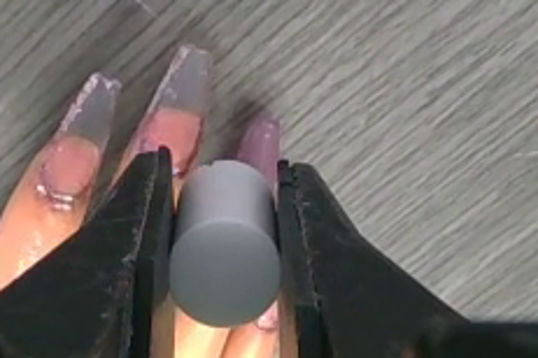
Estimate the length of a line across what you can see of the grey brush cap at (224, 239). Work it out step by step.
Actual size ≈ 2.4 cm
Edges: (224, 161), (224, 326)
Apparent size = 326 − 161 = 165 px
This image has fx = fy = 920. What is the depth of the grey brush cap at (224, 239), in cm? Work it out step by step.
Depth = focal length × actual size / apparent size = 920 × 2.4 / 165 = 13.4 cm
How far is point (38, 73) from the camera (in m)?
0.176
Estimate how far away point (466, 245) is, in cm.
19.6
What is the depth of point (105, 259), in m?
0.099
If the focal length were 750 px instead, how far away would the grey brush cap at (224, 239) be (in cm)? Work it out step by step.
Depth = focal length × actual size / apparent size = 750 × 2.4 / 165 = 10.9 cm
